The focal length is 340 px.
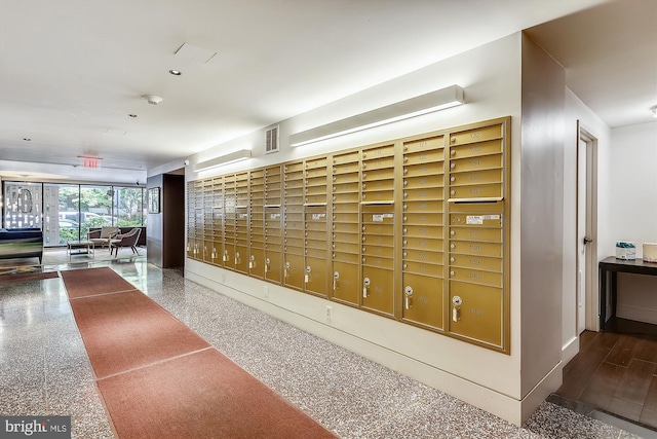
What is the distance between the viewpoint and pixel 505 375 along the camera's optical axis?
207cm

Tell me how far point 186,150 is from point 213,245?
5.84 feet

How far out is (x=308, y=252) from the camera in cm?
351

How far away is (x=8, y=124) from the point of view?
4.11 meters

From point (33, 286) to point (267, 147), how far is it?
4900 mm

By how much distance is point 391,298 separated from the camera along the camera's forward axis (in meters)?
2.71

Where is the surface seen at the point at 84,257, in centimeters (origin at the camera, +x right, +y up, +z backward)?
(-673, -105, -934)

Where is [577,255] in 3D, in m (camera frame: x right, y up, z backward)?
(2.25, -0.32, -3.05)

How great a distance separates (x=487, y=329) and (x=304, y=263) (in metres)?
1.91

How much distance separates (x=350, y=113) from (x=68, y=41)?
2.06m

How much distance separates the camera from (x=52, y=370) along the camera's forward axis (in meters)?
2.64

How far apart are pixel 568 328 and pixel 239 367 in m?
2.81

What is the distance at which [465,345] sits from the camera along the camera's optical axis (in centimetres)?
226

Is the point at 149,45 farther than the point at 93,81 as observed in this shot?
No

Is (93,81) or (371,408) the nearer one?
(371,408)

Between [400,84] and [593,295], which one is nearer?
[400,84]

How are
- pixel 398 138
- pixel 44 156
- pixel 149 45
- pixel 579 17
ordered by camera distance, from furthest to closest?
pixel 44 156 → pixel 398 138 → pixel 149 45 → pixel 579 17

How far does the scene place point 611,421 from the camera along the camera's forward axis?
6.79 feet

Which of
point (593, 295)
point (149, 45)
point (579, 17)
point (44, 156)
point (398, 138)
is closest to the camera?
point (579, 17)

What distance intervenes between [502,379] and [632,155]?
337 cm

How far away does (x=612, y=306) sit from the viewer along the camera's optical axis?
395 centimetres

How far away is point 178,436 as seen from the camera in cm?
189

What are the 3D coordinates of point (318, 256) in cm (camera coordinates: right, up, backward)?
(-10, -37, -339)
